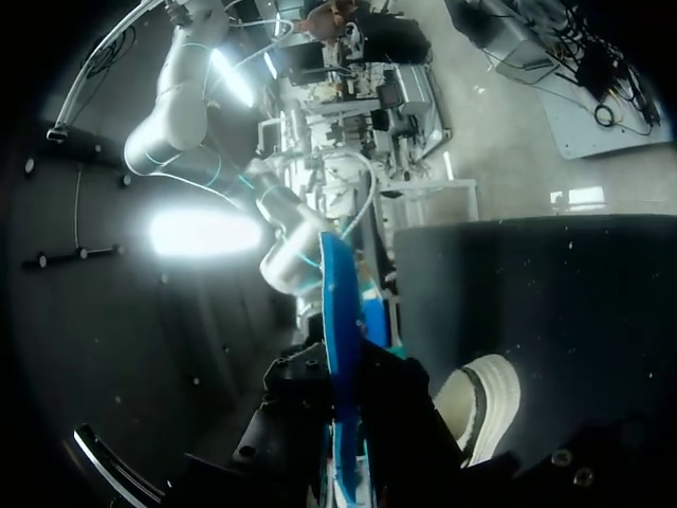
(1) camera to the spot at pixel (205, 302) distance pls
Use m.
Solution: 2.9 meters
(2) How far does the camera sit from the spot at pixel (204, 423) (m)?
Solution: 2.1 meters
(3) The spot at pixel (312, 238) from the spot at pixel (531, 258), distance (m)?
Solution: 0.4 meters
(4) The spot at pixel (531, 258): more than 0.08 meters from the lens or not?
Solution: yep
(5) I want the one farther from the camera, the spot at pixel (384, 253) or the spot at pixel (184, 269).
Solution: the spot at pixel (184, 269)
